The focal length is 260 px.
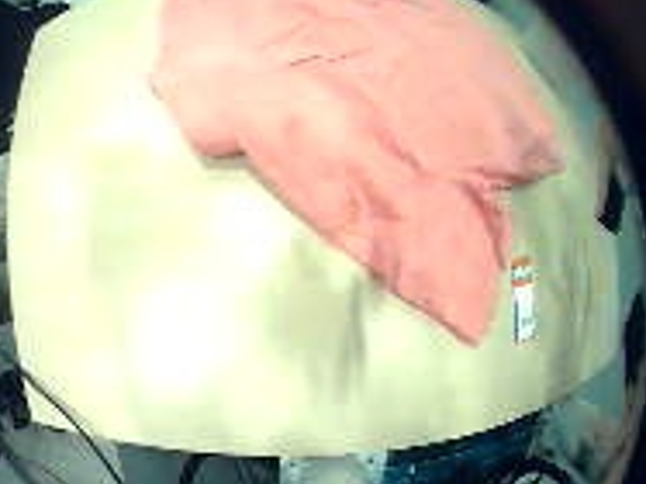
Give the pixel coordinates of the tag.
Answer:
(523, 295)

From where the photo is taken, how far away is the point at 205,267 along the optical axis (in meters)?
0.228

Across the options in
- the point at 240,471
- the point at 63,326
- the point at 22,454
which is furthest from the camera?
the point at 22,454

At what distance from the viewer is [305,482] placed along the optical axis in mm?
206

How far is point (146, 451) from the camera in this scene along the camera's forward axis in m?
0.308

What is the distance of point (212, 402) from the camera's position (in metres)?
0.208

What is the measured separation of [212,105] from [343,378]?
28.2 cm

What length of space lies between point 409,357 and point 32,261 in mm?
456

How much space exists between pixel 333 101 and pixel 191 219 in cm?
18.2

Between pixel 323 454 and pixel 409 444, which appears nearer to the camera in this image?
pixel 323 454

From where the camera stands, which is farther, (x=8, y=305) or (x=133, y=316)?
(x=8, y=305)

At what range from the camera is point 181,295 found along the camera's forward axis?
218 mm

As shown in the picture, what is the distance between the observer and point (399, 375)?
0.825 ft

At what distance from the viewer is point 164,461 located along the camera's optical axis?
314 millimetres

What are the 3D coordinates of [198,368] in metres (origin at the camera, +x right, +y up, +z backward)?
(-0.113, -0.122, -0.210)

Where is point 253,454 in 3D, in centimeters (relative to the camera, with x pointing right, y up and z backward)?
(-5.0, -21.8, -20.8)

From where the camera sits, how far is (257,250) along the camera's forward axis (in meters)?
0.240

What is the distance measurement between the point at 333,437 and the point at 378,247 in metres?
0.189
